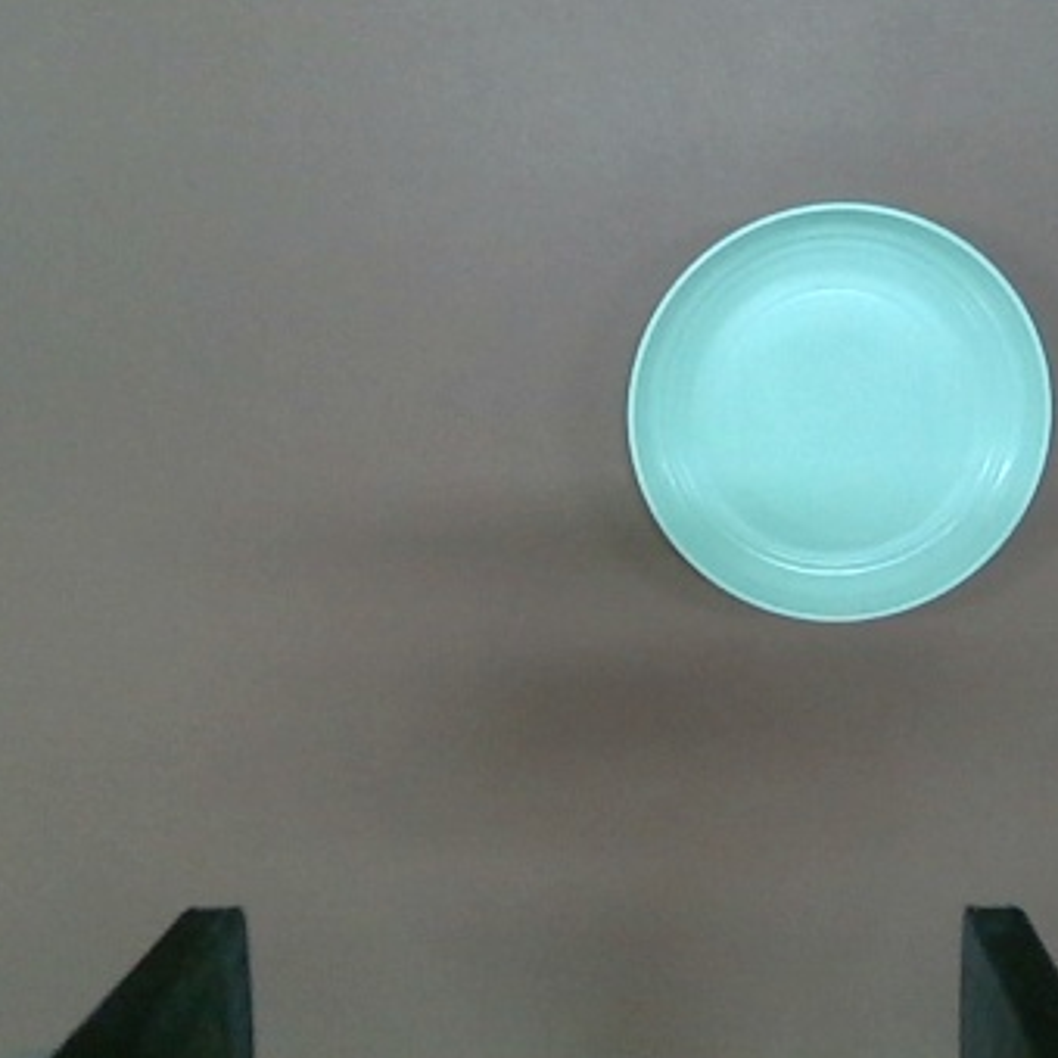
how wide the green plate at (838, 399) is?
a) 8 in
b) 11 in
-> a
The green plate at (838, 399) — depth?
a) 23 in
b) 48 in
-> a
